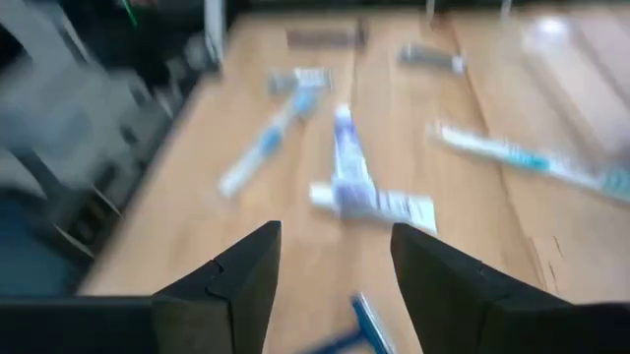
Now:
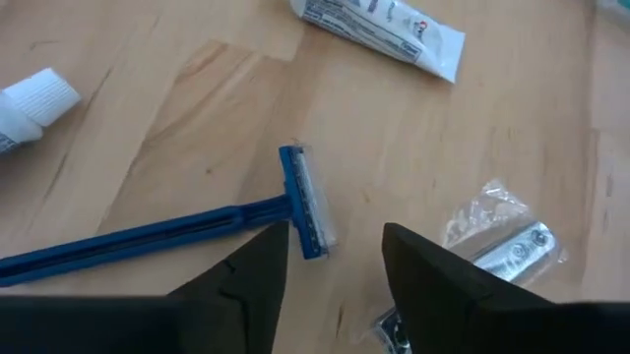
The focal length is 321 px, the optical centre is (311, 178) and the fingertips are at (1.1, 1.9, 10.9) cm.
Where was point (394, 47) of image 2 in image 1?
[395, 220]
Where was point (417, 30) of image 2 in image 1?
[406, 210]
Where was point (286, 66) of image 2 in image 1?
[338, 248]
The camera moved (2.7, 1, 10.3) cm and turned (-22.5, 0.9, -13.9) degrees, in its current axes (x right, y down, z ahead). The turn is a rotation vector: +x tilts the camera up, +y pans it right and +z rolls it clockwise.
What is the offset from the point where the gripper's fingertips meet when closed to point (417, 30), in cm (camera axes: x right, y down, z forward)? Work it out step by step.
In image 1: (406, 210)
Lens distortion: small
With the camera's turn undone = (406, 210) rotated by (22.5, -0.9, 13.9) degrees = (408, 105)
Disparity in y = 105 - 30 = 75 px
Pixels from centre = 105 - 178 = -73 px
Depth = (focal length * move down - pixels from centre * move ahead) / disparity = (321 * 1 - (-73) * 10.3) / 75 = (321 - (-751.9)) / 75 = 1072.9 / 75 = 14.3 cm
Right of the camera = (x - centre x) * depth / focal length = (417 - 311) * 14.3 / 321 = 4.7 cm
Down from the camera = (y - centre y) * depth / focal length = (30 - 178) * 14.3 / 321 = -6.6 cm
Offset = (right, down, depth) - fingertips = (4.7, -6.6, 14.3) - (1.1, 1.9, 10.9) = (3.6, -8.5, 3.4) cm
Between the fingers? no
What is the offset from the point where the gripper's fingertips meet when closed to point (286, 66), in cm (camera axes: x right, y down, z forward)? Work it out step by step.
In image 1: (338, 248)
Lens distortion: small
With the camera's turn undone = (338, 248) rotated by (22.5, -0.9, 13.9) degrees = (331, 125)
Disparity in y = 125 - 66 = 59 px
Pixels from centre = 125 - 178 = -53 px
Depth = (focal length * move down - pixels from centre * move ahead) / disparity = (321 * 1 - (-53) * 10.3) / 59 = (321 - (-545.9)) / 59 = 866.9 / 59 = 14.7 cm
Right of the camera = (x - centre x) * depth / focal length = (286 - 311) * 14.7 / 321 = -1.1 cm
Down from the camera = (y - centre y) * depth / focal length = (66 - 178) * 14.7 / 321 = -5.1 cm
Offset = (right, down, depth) - fingertips = (-1.1, -5.1, 14.7) - (1.1, 1.9, 10.9) = (-2.2, -7.0, 3.8) cm
Between the fingers? no
